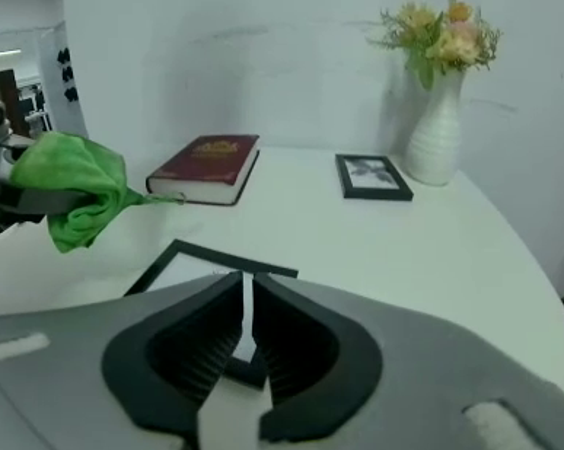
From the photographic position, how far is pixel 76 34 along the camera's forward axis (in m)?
0.37

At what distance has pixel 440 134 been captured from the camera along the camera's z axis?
1.037 feet

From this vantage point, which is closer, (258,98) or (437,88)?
(437,88)

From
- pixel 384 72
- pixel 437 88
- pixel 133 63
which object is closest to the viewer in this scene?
pixel 437 88

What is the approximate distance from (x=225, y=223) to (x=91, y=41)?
2.625ft

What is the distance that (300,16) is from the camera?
337 millimetres

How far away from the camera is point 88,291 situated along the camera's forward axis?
0.640ft

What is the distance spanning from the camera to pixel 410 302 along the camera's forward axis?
0.692ft

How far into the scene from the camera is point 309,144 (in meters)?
0.52

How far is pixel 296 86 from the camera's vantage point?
1.427 feet

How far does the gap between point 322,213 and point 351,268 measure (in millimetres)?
101

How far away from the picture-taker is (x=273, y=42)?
0.38m

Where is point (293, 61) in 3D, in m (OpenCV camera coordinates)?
(0.037, -0.356, 0.402)

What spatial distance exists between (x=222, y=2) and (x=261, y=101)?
26.5 centimetres

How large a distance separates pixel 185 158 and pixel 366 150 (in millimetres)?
413

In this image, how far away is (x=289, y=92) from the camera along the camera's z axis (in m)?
0.45

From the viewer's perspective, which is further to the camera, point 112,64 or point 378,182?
point 112,64

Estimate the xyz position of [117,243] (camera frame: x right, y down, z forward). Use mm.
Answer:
(-222, 37, 257)

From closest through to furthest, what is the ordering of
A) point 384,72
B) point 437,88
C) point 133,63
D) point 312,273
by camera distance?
point 312,273 < point 437,88 < point 384,72 < point 133,63

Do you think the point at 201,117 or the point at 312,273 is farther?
the point at 201,117

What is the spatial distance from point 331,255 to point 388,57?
432mm

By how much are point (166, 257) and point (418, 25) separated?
470mm

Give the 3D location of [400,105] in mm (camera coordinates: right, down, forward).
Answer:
(276, -253, 425)
